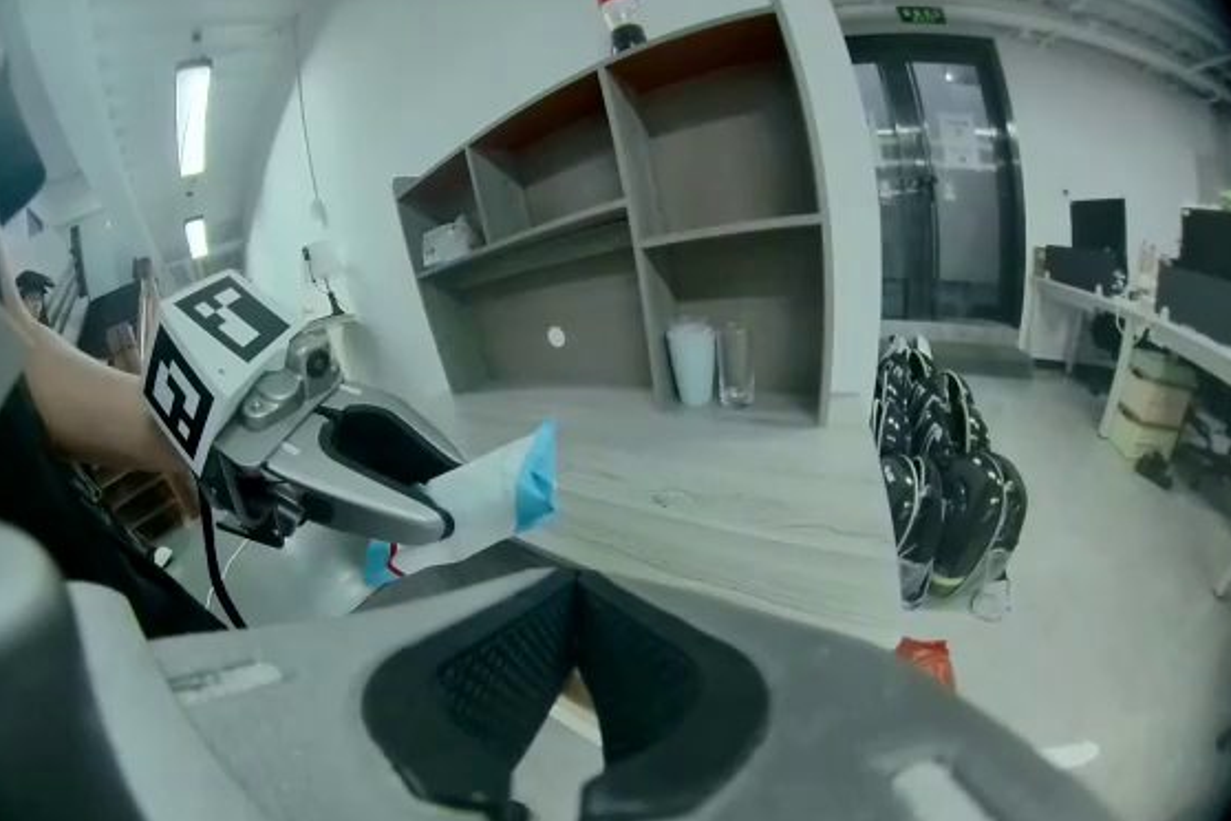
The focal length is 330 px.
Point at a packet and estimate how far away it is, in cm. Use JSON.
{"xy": [488, 482], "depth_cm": 16.4}
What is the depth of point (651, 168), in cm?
49.4
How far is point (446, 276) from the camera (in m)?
0.853
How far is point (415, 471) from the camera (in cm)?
21.3
